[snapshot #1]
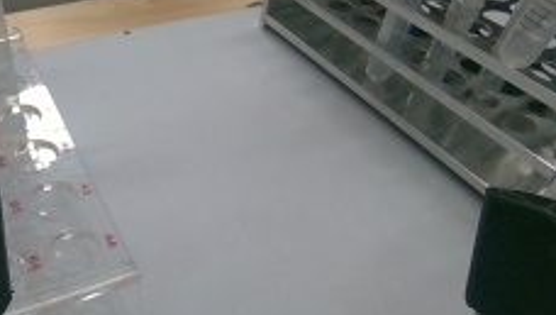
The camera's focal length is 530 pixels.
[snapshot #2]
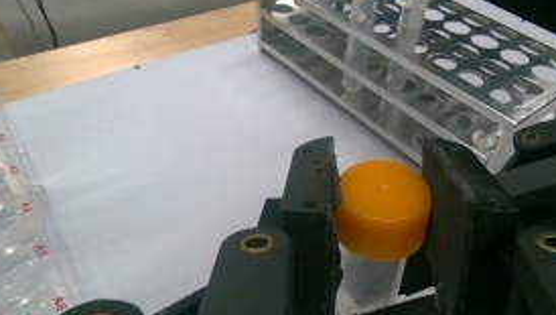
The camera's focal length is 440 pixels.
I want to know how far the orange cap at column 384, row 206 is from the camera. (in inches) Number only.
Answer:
3.5
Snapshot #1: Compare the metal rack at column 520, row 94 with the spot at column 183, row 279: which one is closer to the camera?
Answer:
spot at column 183, row 279
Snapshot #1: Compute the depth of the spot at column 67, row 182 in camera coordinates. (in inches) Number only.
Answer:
6.9
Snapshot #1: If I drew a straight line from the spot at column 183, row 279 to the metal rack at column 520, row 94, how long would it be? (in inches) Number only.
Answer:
7.7
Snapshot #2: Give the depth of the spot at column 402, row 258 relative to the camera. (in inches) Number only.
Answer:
3.7
